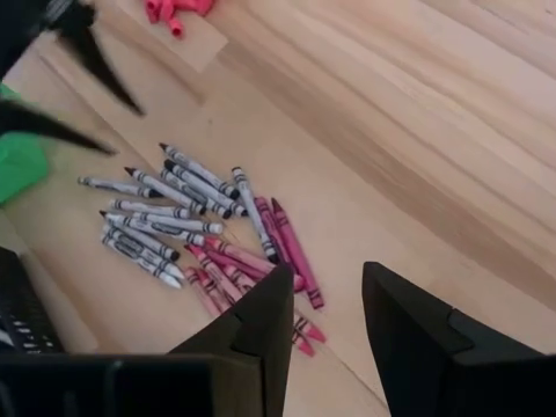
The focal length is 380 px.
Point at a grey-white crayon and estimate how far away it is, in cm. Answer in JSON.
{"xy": [241, 178], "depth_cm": 30.8}
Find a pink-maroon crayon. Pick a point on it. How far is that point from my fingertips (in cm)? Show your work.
Where the fingertips would meet: pixel (332, 275), depth ≈ 10.9 cm
Pink-maroon crayon: pixel (297, 255), depth ≈ 28.5 cm
Forward = object depth - fingertip depth = 28.5 - 10.9 = 17.6 cm
Right of the fingertips ≈ -1.0 cm
Down from the fingertips ≈ 1.5 cm
Straight-line distance = sqrt(forward^2 + right^2 + down^2) = sqrt(17.6^2 + (-1.0)^2 + 1.5^2) = 17.7 cm
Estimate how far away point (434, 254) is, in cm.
26.8
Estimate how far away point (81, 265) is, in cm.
33.8
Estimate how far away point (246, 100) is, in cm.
33.0
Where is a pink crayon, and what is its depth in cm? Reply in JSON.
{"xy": [227, 249], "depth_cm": 29.7}
